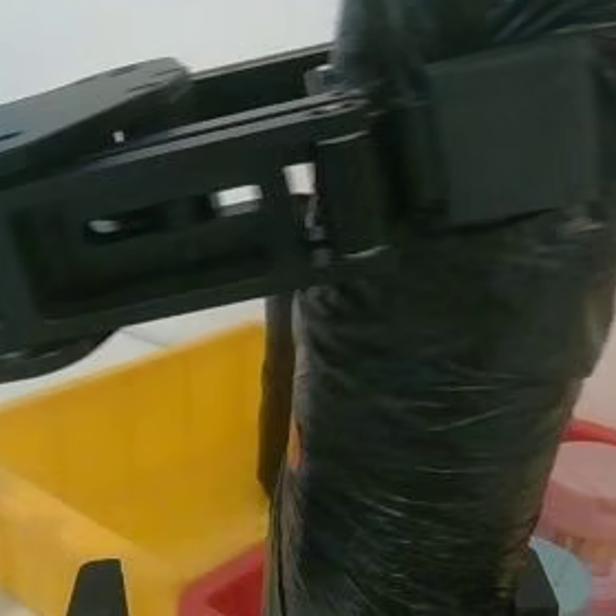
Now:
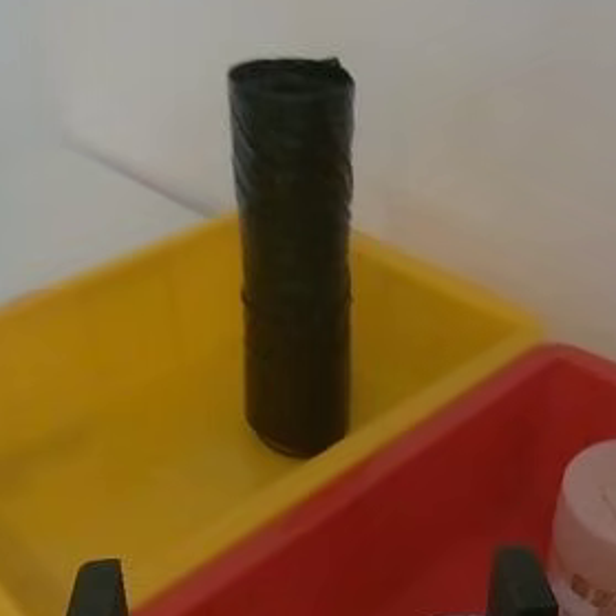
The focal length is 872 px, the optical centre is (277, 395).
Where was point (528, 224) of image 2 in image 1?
hidden
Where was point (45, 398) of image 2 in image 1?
[89, 465]
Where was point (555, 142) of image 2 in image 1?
hidden
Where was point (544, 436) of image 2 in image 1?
hidden
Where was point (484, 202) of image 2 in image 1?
hidden
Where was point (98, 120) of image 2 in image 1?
hidden
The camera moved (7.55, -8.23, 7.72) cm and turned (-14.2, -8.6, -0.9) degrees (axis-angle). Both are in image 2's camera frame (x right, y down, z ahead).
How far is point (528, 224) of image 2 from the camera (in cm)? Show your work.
Match in image 1: hidden, so can't triangulate
Estimated depth ≈ 39.4 cm
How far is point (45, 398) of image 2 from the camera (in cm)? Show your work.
Match in image 1: (89, 465)
Lens distortion: small
Without the rotation = (89, 465) rotated by (14.2, 8.6, 0.9) degrees = (223, 246)
Shift in x = 223 - 45 = 178 px
Pixels from centre = 223 - 277 = -54 px
Depth = (focal length × move right - pixels from centre × move ahead) / shift = (872 × 7.55 - (-54) × 7.72) / 178 = (6583.6 - (-416.88)) / 178 = 7000.48 / 178 = 39.3 cm
